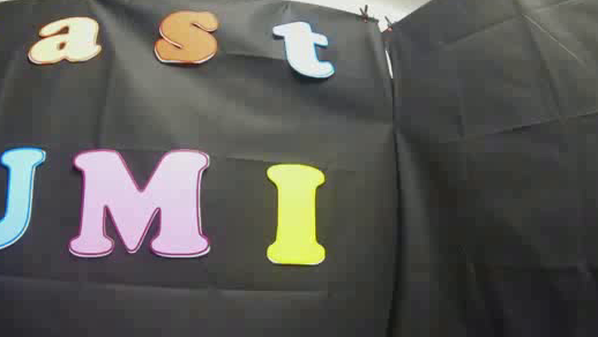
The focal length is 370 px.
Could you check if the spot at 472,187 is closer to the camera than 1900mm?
Yes
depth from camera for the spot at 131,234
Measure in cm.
~85.3cm
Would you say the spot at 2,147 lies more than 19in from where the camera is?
Yes
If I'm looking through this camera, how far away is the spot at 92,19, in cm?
~104.6cm
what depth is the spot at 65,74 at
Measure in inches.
~37.1in
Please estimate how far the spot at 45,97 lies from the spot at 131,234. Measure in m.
~0.552m
